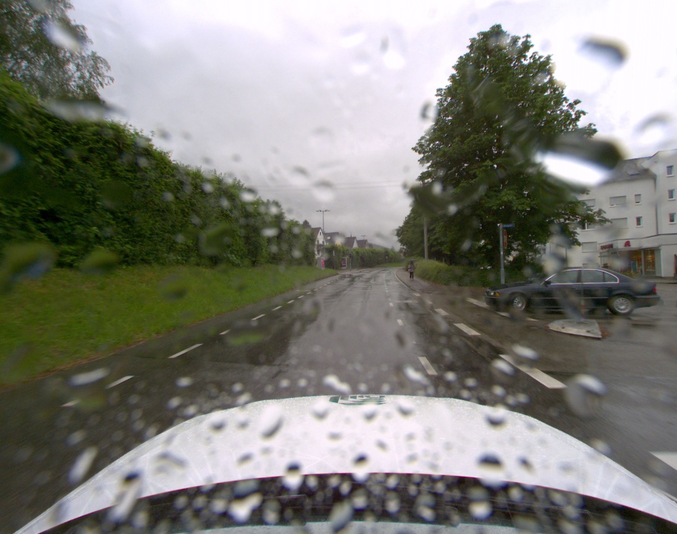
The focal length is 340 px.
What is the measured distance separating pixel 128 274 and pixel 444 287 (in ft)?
48.1

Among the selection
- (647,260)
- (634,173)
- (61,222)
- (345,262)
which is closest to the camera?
(61,222)

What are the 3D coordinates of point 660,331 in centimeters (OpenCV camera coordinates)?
(682, 136, 693)

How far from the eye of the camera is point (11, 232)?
7.80 meters

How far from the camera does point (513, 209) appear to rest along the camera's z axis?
1805 centimetres

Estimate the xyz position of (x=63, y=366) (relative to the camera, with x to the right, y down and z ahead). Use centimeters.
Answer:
(-438, 156, 564)

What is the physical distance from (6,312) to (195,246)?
9.85 meters

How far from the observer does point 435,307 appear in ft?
38.5

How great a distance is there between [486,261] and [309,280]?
12746 mm

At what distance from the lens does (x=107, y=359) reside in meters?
6.62

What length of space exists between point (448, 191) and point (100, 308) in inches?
634

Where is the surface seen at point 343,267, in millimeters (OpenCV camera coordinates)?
(1050, 165, 64463)

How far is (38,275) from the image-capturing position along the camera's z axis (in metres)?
8.26

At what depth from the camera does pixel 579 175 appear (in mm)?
17066

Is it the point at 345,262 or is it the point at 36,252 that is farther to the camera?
the point at 345,262

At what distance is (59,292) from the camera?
793 centimetres

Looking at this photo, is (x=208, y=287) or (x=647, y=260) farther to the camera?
(x=647, y=260)

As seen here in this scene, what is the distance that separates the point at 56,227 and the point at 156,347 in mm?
4880

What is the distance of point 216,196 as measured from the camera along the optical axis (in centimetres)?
1809

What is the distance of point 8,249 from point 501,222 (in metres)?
18.7

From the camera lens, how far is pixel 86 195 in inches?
381

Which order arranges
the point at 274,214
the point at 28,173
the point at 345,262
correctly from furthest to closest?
1. the point at 345,262
2. the point at 274,214
3. the point at 28,173

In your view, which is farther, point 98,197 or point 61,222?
point 98,197
